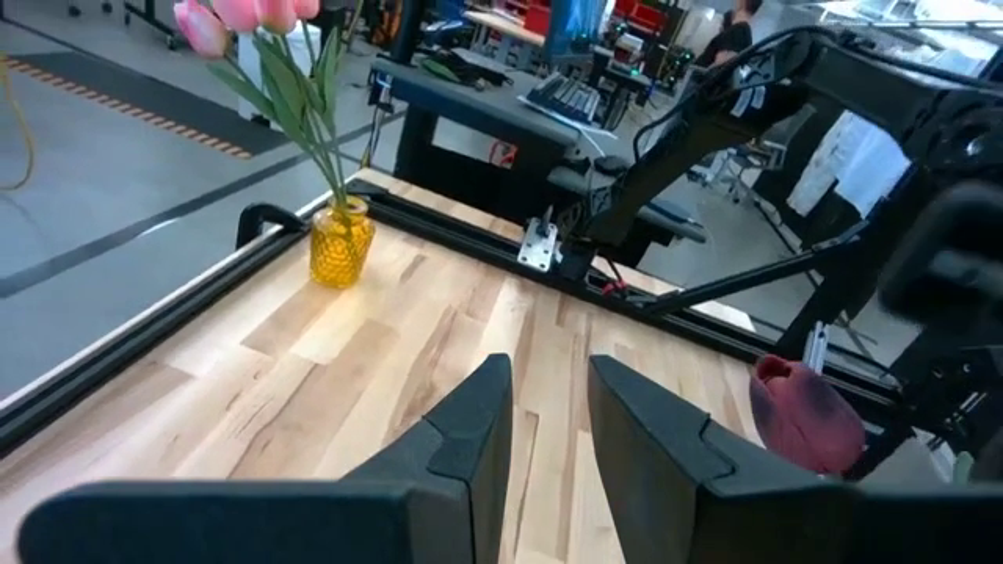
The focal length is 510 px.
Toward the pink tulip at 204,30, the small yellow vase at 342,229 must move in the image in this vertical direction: up.
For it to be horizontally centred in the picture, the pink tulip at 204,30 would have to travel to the right.
